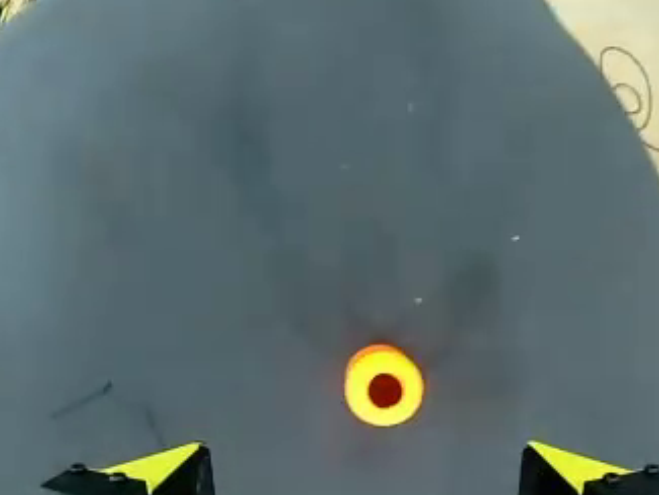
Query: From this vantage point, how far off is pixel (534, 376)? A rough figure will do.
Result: Close to 0.20 m.
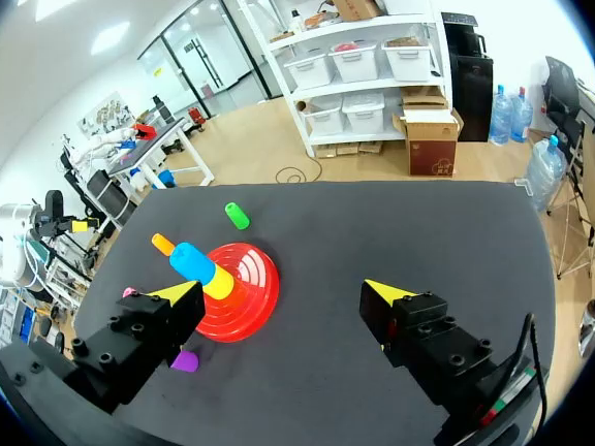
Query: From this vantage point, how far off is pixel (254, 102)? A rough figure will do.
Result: Close to 3.58 m.
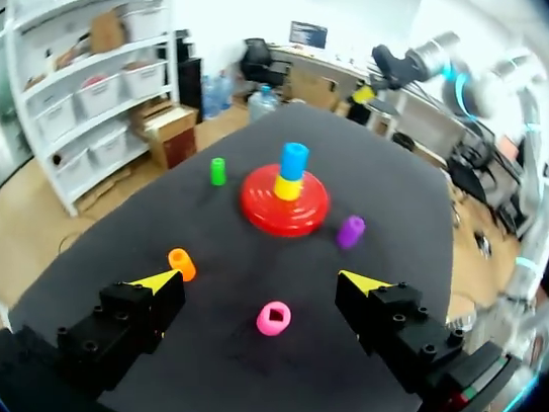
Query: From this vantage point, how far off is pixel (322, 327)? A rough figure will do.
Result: Close to 0.27 m.
